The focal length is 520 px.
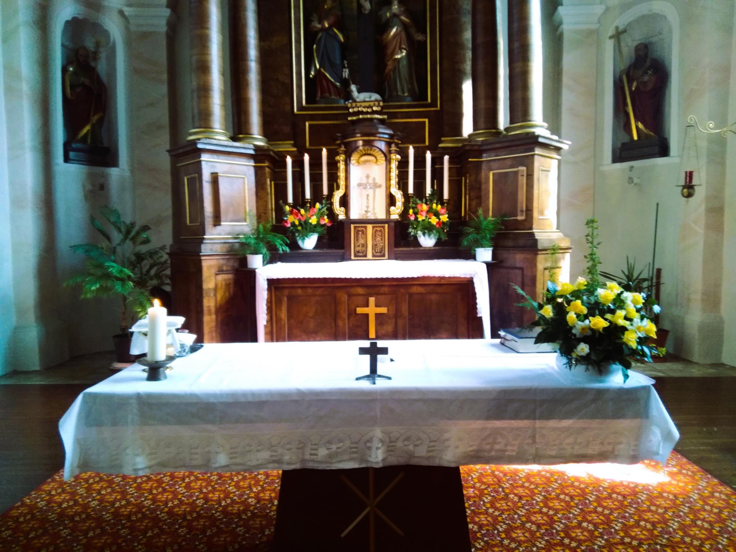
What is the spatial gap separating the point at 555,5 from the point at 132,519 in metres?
8.81

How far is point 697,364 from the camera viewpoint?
623cm

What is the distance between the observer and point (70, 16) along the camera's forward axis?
7145mm

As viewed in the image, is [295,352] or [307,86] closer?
[295,352]

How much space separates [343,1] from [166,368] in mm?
6617

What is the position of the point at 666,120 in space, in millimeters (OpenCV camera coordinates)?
(4118, -2142, 7098)

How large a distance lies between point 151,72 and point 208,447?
7404 millimetres

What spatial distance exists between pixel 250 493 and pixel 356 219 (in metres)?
3.70

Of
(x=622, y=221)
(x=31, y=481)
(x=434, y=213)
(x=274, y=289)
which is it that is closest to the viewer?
(x=31, y=481)

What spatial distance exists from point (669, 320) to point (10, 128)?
28.5 ft

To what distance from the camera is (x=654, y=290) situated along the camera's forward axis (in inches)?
279

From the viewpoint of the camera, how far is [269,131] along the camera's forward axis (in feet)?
23.8

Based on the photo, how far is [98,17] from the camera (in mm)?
7473

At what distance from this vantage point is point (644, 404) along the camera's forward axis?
6.91ft

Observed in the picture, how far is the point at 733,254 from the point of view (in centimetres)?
626

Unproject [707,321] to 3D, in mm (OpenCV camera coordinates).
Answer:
(4180, 559, 6336)

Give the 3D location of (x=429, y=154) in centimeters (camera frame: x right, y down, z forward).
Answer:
(76, -150, 635)

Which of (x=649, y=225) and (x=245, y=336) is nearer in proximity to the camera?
(x=245, y=336)

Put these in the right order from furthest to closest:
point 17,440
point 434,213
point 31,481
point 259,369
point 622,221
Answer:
point 622,221 > point 434,213 > point 17,440 > point 31,481 > point 259,369

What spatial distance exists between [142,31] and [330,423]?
784cm

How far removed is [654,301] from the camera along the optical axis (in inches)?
91.1

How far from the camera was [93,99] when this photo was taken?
7.45 meters
